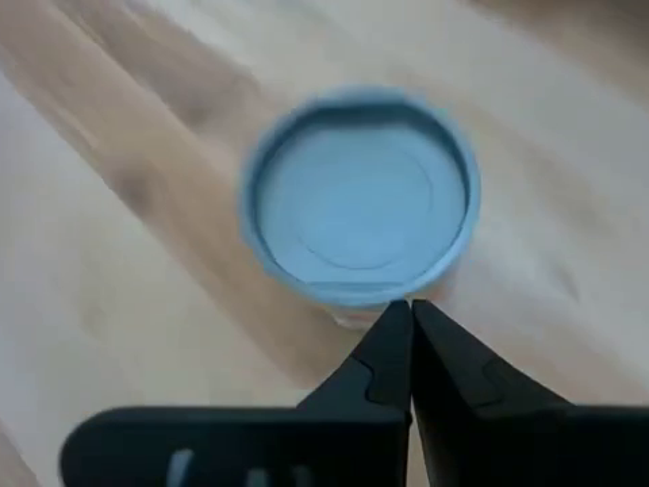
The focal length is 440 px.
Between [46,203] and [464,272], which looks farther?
[46,203]

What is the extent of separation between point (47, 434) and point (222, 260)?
0.296 ft

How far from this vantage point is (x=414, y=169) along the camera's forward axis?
0.406ft

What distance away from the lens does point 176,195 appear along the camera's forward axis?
0.197m

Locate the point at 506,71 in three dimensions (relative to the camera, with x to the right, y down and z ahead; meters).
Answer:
(0.080, -0.076, 0.185)

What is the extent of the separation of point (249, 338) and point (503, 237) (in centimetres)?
10.4

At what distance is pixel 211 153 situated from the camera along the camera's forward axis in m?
0.201

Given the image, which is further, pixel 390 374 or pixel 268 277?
pixel 268 277

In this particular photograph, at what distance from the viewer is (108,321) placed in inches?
7.22

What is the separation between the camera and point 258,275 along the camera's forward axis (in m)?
0.177

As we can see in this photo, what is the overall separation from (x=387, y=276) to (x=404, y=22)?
0.145 metres

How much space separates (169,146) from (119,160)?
0.080 ft

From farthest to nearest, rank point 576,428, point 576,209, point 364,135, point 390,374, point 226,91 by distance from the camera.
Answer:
point 226,91 → point 576,209 → point 364,135 → point 390,374 → point 576,428

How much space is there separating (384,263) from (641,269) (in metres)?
0.101

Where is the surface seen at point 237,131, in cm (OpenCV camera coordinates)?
(-3.9, -5.1, 20.3)

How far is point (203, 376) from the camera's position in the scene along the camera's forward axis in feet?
0.550

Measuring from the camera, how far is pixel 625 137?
6.47 inches

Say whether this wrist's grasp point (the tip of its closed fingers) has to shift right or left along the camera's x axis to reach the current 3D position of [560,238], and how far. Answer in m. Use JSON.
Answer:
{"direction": "right", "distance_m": 0.068}

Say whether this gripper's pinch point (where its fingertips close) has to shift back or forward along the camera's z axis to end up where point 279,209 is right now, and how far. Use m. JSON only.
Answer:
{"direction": "forward", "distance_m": 0.019}

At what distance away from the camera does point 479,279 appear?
158 mm

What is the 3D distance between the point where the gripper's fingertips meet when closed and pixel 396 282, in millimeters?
13

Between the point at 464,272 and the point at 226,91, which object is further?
the point at 226,91

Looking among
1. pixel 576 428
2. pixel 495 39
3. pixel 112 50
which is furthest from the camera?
pixel 112 50

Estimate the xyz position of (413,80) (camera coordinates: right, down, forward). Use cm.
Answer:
(4.0, -7.3, 19.3)

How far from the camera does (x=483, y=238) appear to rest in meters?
0.163

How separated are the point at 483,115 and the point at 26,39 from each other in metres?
0.247

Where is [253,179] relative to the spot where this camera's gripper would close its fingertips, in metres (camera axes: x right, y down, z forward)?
(-0.041, -0.037, 0.020)
